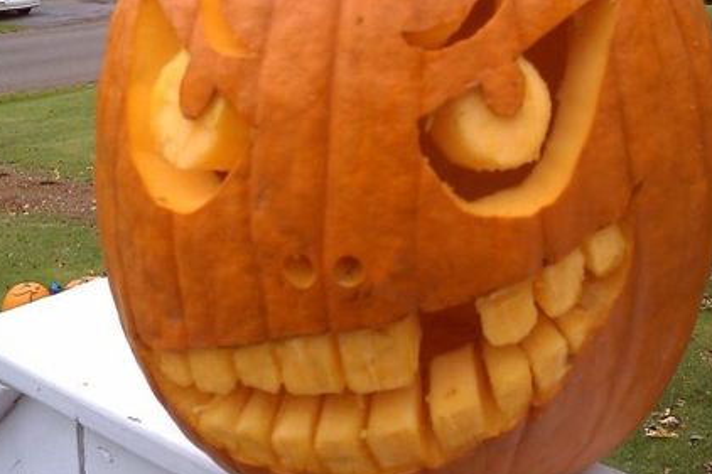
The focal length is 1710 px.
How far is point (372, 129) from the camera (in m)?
0.79
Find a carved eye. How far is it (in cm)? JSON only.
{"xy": [518, 91], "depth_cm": 79.6}
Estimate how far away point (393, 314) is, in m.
0.79
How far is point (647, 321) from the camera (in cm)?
83.6
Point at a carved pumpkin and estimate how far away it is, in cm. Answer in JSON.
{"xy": [402, 118], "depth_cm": 79.2}
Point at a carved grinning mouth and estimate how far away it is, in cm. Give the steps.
Position in the image: (399, 377)
Endpoints: (199, 434), (618, 296)
Size in pixels = √((618 − 199)² + (434 − 296)²) = 441 px
Actual size ≈ 20.8 cm
Distance from the camera = focal length × actual size ÷ size in pixels = 1710 × 20.8 ÷ 441 = 80.7 cm
